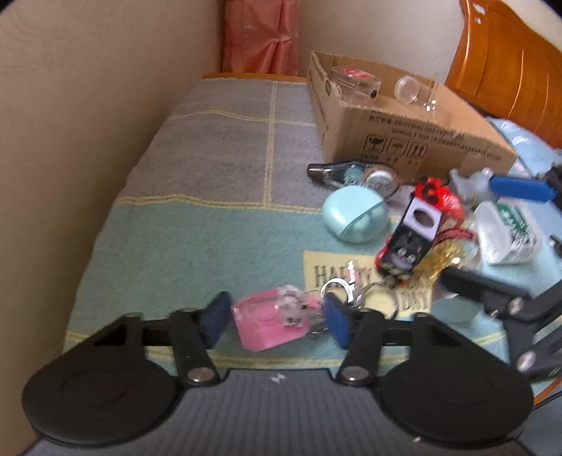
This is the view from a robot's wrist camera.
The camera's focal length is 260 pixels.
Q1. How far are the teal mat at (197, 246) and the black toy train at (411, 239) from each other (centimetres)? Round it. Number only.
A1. 15

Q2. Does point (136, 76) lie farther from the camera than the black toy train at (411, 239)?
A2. yes

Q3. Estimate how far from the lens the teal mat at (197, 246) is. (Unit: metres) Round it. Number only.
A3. 0.18

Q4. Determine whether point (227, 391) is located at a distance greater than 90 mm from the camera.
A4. no

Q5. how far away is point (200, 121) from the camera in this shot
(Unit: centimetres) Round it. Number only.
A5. 29

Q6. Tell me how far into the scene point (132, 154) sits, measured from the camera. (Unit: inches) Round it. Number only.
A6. 12

